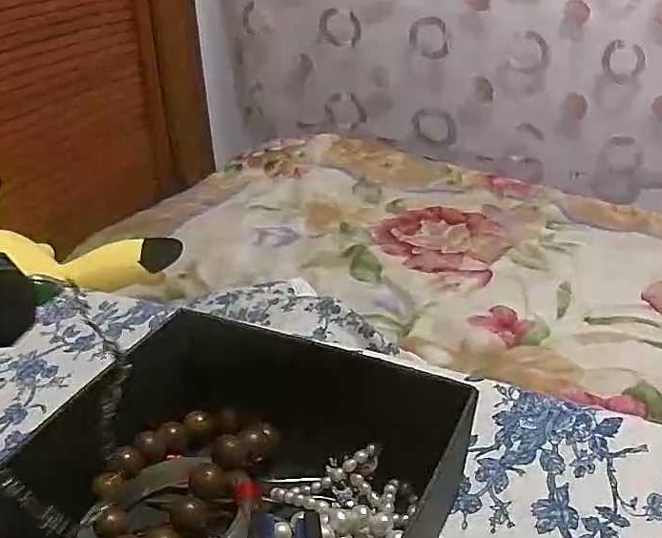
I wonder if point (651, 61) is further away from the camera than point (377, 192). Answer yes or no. yes
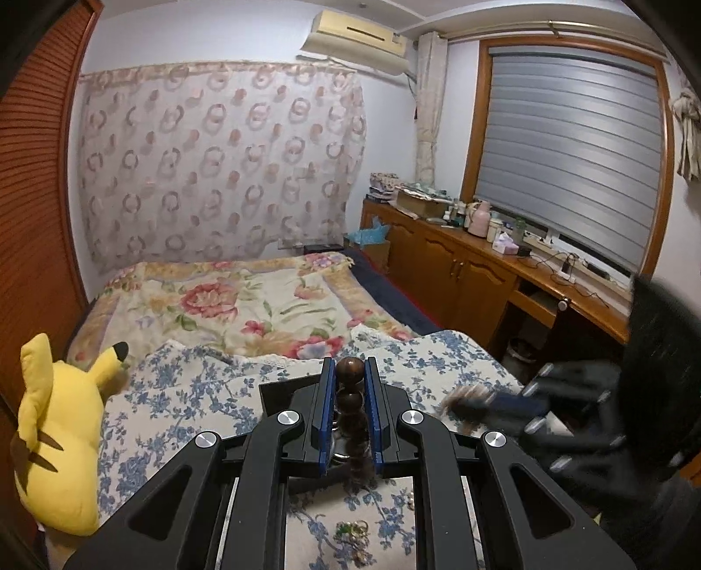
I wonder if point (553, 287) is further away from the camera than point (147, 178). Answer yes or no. no
